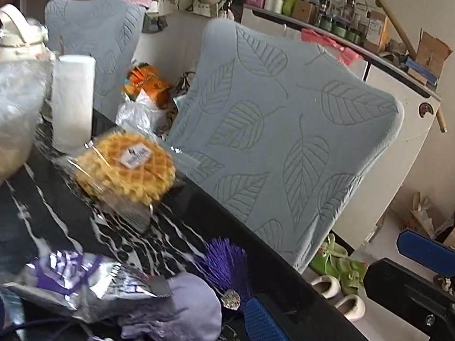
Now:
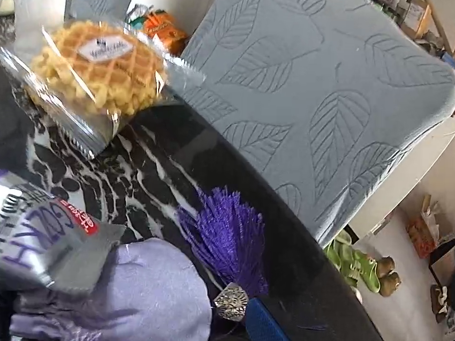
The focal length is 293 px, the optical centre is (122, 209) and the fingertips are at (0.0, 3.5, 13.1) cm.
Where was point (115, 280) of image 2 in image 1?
[173, 295]
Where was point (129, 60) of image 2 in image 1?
[151, 162]
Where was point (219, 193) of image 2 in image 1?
[216, 241]
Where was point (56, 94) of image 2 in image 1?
[109, 190]
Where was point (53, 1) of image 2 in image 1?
[84, 108]
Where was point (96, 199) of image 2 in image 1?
[144, 255]
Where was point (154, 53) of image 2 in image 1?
[164, 151]
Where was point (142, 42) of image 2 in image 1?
[155, 144]
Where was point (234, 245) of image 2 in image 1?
[229, 270]
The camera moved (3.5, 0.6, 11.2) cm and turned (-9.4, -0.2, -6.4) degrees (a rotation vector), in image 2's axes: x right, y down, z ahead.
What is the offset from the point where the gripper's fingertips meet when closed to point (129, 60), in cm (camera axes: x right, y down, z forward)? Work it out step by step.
Match in image 1: (151, 162)
Lens distortion: too large to triangulate
Depth by eye ≈ 17.7 cm
Right of the camera ≈ 0.5 cm
Down from the camera ≈ -9.9 cm
Offset = (right, down, depth) − fingertips = (0.5, -9.9, 17.7) − (0.0, 3.5, 13.1) = (0.5, -13.4, 4.6) cm
Between the fingers? no
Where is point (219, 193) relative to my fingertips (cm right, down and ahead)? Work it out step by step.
Match in image 1: (216, 241)
Lens distortion: too large to triangulate
Depth by eye ≈ 16.9 cm
Right of the camera ≈ 5.9 cm
Down from the camera ≈ -0.9 cm
Offset = (right, down, depth) − fingertips = (5.9, -0.9, 16.9) − (0.0, 3.5, 13.1) = (5.9, -4.4, 3.8) cm
Between the fingers? no
